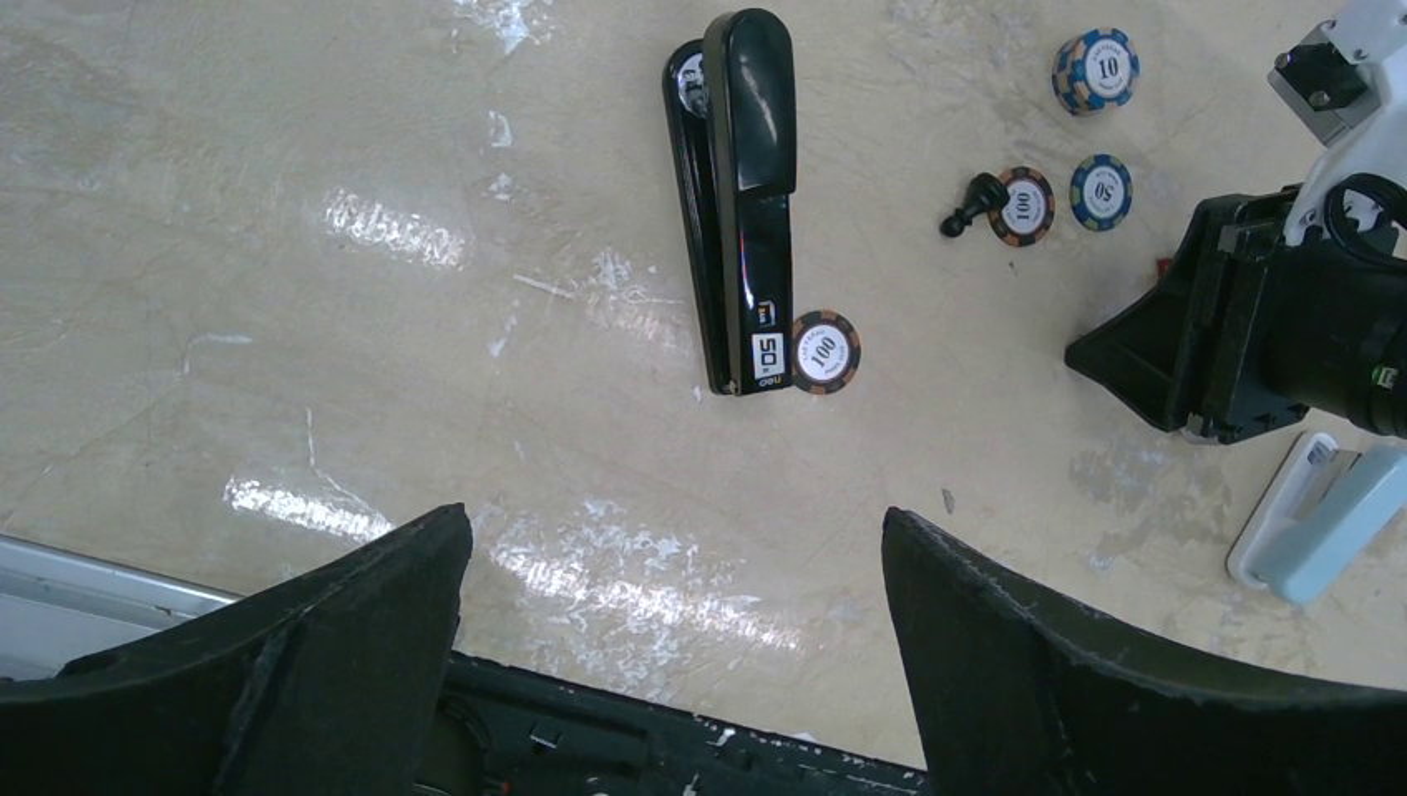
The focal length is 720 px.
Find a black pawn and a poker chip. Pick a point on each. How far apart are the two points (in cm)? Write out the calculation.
Black pawn: pixel (989, 198), depth ≈ 34.4 cm
Poker chip: pixel (823, 332), depth ≈ 33.7 cm
Gap across the image ≈ 10.5 cm
Depth gap = 34.4 - 33.7 = 0.7 cm
Straight-line distance = sqrt(gap across the image^2 + depth gap^2) = sqrt(10.5^2 + 0.7^2) = 10.5 cm
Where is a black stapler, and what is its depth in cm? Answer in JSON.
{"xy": [730, 73], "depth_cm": 24.5}
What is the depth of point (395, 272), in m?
0.283
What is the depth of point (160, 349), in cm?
26.3
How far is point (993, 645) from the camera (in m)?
0.091
